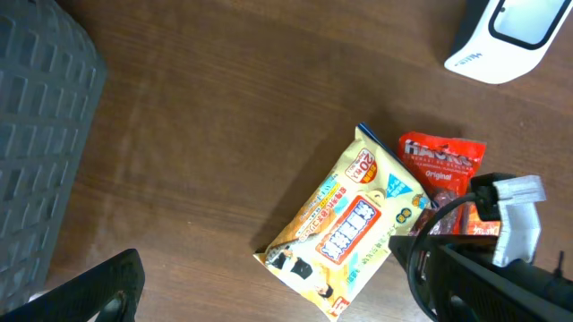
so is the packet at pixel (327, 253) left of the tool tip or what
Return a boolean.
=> False
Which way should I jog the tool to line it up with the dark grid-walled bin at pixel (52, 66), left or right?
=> Left
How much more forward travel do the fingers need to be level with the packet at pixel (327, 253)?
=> About 19 centimetres
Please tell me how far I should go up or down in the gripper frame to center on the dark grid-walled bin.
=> Up 4 centimetres
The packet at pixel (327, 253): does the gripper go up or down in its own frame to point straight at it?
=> Down
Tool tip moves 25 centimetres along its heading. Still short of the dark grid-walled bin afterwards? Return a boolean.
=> False
